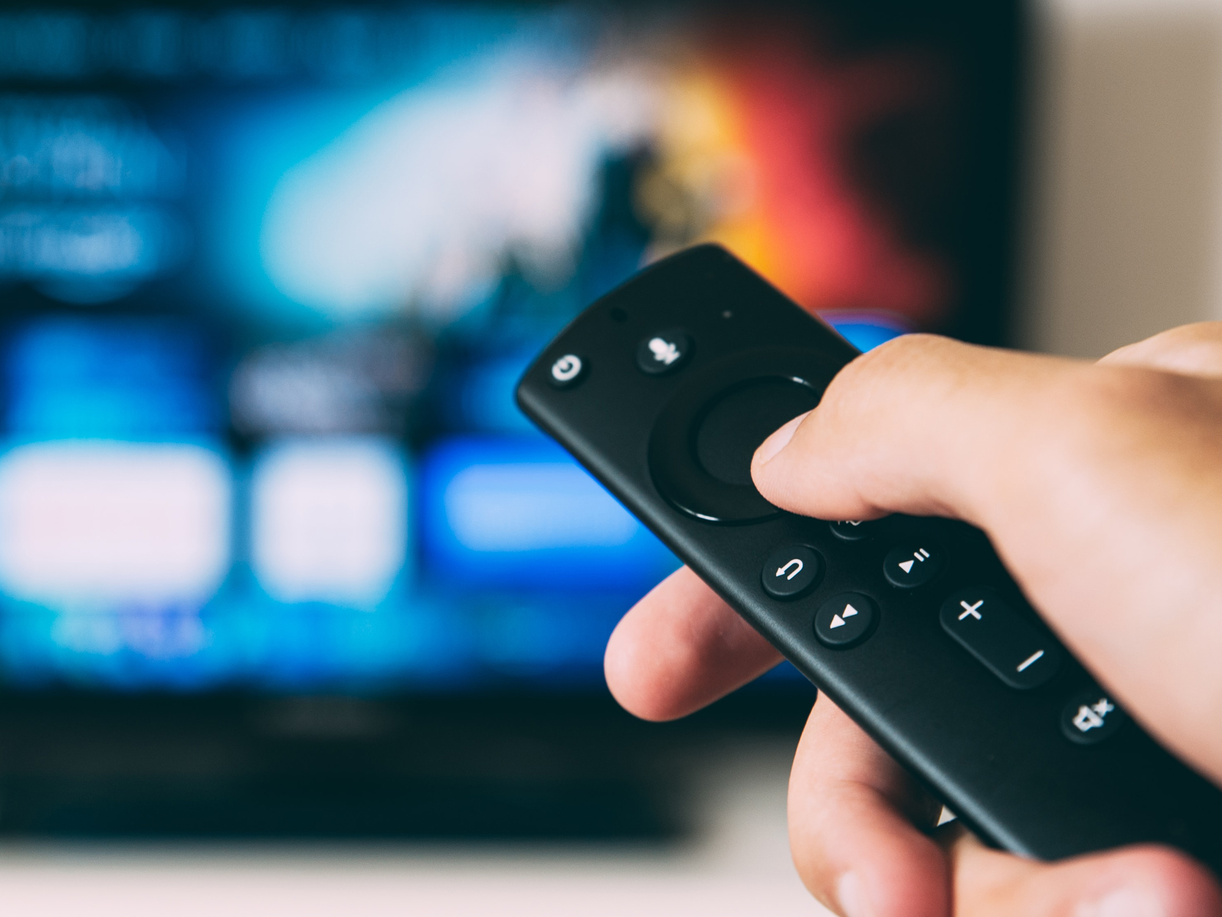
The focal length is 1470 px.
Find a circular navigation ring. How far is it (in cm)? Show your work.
Location: (729, 428)
Edges: (671, 504), (795, 347)
Apparent size = sqrt((795 - 671)^2 + (504 - 347)^2) = 200 px
Physical size ≈ 2.7 cm
Distance from the camera = focal length * physical size / apparent size = 1470 * 2.7 / 200 = 19.8 cm
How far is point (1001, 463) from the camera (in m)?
0.154
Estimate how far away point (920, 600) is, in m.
0.175
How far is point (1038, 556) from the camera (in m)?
0.156
